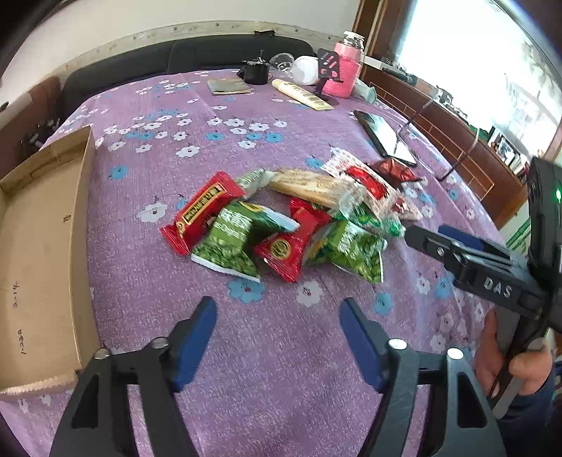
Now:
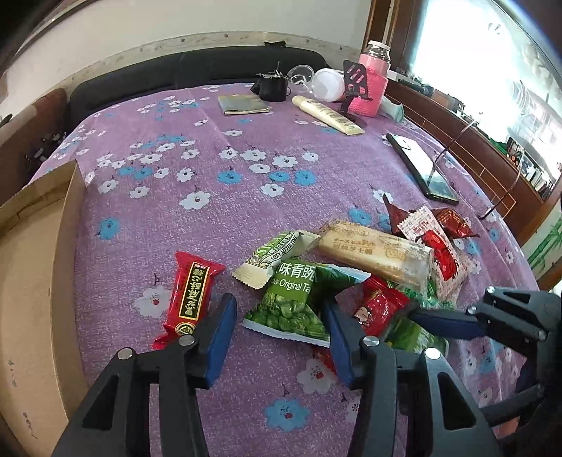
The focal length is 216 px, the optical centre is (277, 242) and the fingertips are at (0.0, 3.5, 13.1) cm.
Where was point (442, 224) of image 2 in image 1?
[383, 169]
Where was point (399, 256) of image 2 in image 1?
[328, 186]
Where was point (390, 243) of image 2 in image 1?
[324, 179]
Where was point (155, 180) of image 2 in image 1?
[156, 140]
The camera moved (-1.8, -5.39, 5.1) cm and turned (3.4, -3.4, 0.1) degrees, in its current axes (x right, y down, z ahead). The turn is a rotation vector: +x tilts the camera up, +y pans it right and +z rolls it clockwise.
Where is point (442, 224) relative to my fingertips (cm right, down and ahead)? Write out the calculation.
Match in image 1: (383, 169)
Lens distortion: too large to triangulate
Estimated depth ~ 15.6 cm
Right of the camera ~ 15.2 cm
Down from the camera ~ -1.7 cm
Offset = (right, down, depth) - fingertips = (15.2, -1.7, 15.6) - (0.0, 3.5, 13.1) = (15.2, -5.2, 2.5) cm
Between the fingers? no
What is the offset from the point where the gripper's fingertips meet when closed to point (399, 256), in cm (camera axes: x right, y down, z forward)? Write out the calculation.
Match in image 1: (328, 186)
Lens distortion: too large to triangulate
Estimated depth ~ 12.4 cm
Right of the camera ~ 7.9 cm
Down from the camera ~ 0.9 cm
Offset = (right, down, depth) - fingertips = (7.9, 0.9, 12.4) - (0.0, 3.5, 13.1) = (7.9, -2.6, -0.7) cm
Between the fingers? no
